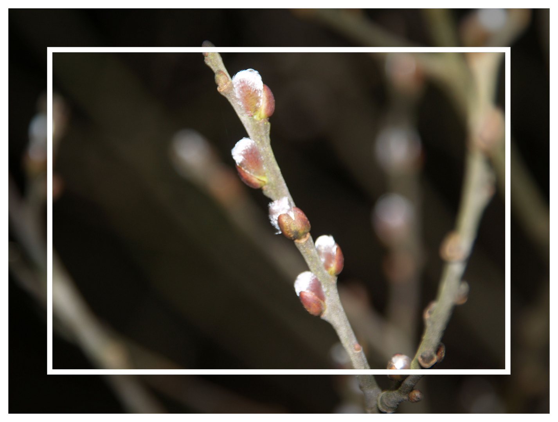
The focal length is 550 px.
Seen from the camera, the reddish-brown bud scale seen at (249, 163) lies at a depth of 10.5 cm.
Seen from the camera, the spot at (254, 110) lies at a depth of 10.6 cm.
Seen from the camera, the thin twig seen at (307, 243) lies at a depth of 10.7 cm.
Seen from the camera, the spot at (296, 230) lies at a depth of 10.6 cm.
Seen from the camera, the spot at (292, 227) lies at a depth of 10.5 cm.
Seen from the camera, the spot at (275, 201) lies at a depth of 10.7 cm.
